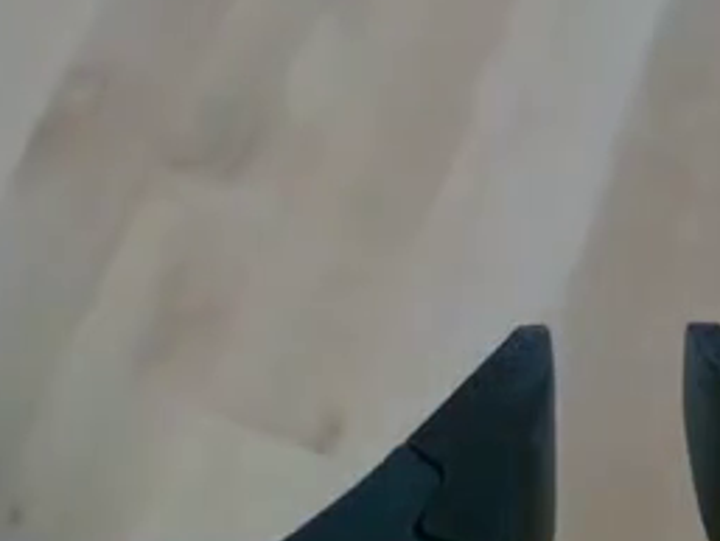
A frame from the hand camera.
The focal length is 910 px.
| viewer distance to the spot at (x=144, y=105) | 31 centimeters |
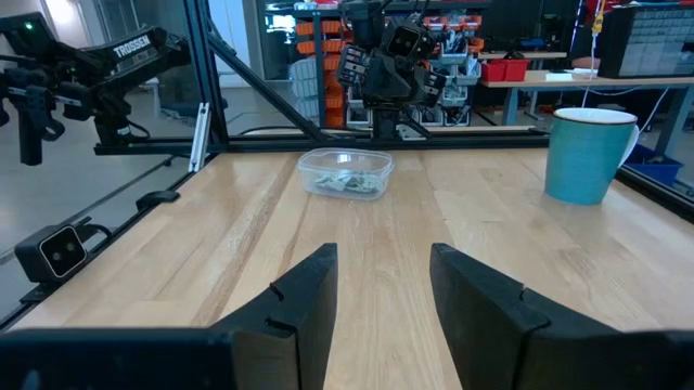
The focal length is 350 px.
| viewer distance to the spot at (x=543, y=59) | 335 centimeters |
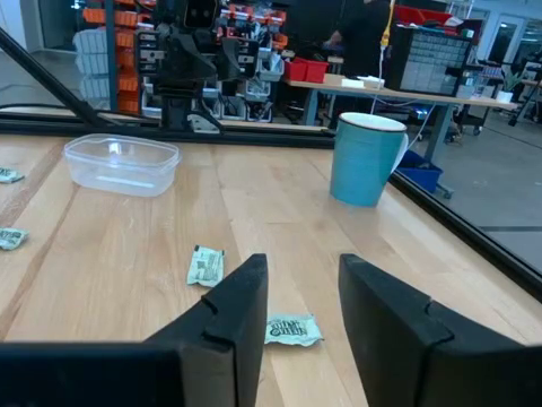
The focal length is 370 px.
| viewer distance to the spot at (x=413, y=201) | 59 centimeters |
